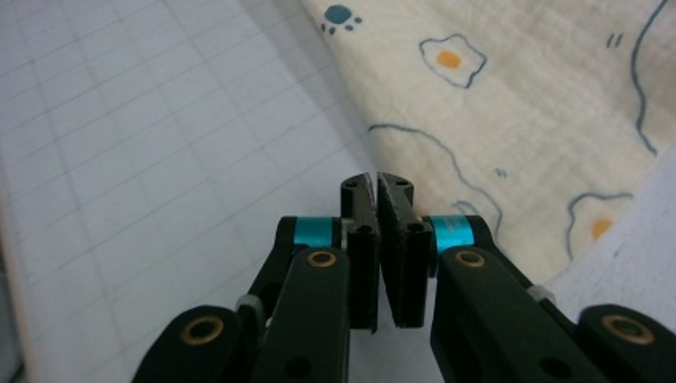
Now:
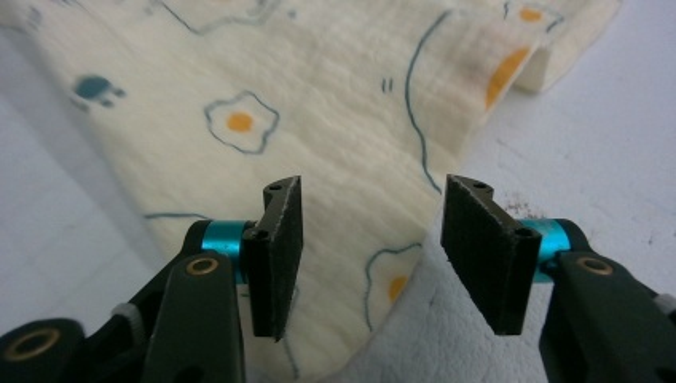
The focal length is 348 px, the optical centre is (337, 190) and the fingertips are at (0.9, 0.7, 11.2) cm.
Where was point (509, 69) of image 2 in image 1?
out of view
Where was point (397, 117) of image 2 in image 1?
[617, 75]
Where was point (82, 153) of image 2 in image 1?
[307, 68]
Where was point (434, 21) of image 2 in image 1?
out of view
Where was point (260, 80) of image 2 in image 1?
[474, 24]
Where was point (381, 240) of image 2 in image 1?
[588, 184]
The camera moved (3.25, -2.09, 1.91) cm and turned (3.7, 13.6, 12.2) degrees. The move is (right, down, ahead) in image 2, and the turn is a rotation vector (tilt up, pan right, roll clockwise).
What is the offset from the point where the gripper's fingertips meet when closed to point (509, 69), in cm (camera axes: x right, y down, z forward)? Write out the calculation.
Match in image 1: out of view, so can't triangulate
Depth ≈ 13.8 cm
Right of the camera = (x − centre x) × depth ÷ focal length = (509 − 337) × 13.8 ÷ 348 = 6.8 cm
Down from the camera = (y − centre y) × depth ÷ focal length = (69 − 190) × 13.8 ÷ 348 = -4.8 cm
Offset = (right, down, depth) − fingertips = (6.8, -4.8, 13.8) − (0.9, 0.7, 11.2) = (5.9, -5.5, 2.6) cm
If I closed now, would that point be between the fingertips? no
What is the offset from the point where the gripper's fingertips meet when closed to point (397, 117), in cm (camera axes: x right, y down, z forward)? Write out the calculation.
Match in image 1: (617, 75)
Lens distortion: small
Without the rotation = (617, 75) rotated by (-3.7, -13.6, -12.2) degrees = (475, 73)
Parallax in x = 475 − 397 = 78 px
Pixels from centre = 475 − 337 = 138 px
Depth = (focal length × move right − pixels from centre × move ahead) ÷ parallax = (348 × 3.25 − 138 × 1.91) ÷ 78 = (1131 − 263.58) ÷ 78 = 867.42 ÷ 78 = 11.1 cm
Right of the camera = (x − centre x) × depth ÷ focal length = (397 − 337) × 11.1 ÷ 348 = 1.9 cm
Down from the camera = (y − centre y) × depth ÷ focal length = (117 − 190) × 11.1 ÷ 348 = -2.3 cm
Offset = (right, down, depth) − fingertips = (1.9, -2.3, 11.1) − (0.9, 0.7, 11.2) = (1.0, -3.0, -0.1) cm
If I closed now, would that point be between the fingertips? no
